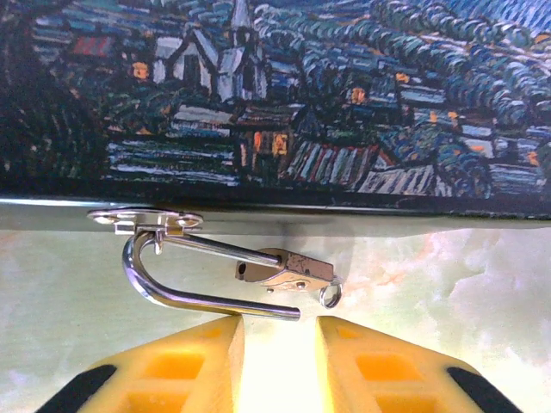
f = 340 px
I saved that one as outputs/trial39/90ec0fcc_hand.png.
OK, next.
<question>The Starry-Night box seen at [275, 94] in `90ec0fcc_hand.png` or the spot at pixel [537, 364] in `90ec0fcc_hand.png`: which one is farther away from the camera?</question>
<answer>the spot at pixel [537, 364] in `90ec0fcc_hand.png`</answer>
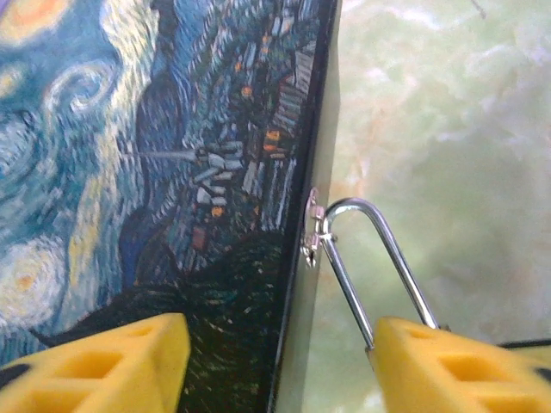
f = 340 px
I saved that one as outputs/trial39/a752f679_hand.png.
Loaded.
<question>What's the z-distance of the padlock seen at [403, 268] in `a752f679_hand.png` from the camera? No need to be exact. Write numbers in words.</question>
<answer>six inches</answer>
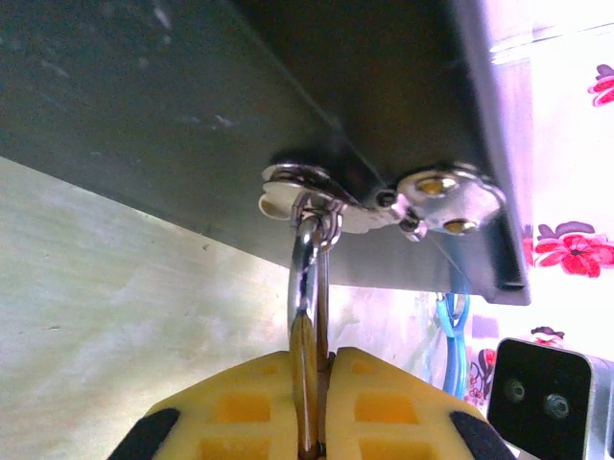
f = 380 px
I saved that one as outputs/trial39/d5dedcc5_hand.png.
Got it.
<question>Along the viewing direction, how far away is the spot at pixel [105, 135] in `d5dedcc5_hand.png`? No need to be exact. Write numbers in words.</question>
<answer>two inches</answer>
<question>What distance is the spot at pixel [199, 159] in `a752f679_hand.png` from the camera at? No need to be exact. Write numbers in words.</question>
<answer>five inches</answer>
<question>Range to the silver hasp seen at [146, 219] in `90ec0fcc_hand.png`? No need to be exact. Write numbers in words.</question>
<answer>three inches</answer>
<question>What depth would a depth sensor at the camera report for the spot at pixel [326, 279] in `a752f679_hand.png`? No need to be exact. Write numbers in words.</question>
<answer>seven inches</answer>
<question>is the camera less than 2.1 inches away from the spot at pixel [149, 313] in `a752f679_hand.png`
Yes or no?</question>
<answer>no</answer>
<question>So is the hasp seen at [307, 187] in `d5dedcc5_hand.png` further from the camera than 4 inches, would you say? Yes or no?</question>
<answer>no</answer>
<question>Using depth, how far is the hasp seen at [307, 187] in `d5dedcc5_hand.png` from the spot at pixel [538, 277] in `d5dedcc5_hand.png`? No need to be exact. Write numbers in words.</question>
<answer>twenty-five inches</answer>
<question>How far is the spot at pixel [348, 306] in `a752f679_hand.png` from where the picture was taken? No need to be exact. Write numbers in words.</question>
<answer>seven inches</answer>
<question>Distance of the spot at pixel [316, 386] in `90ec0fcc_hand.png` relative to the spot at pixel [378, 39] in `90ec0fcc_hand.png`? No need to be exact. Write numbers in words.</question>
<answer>five inches</answer>
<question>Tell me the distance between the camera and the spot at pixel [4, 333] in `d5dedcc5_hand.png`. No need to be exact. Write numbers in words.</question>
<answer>three inches</answer>
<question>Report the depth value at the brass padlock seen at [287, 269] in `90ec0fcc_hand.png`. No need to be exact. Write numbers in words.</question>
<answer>five inches</answer>
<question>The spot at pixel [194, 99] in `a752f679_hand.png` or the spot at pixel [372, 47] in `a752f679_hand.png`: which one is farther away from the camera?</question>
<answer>the spot at pixel [372, 47] in `a752f679_hand.png`</answer>
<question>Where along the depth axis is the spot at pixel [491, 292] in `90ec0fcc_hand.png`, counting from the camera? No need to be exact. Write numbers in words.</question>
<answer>seven inches</answer>
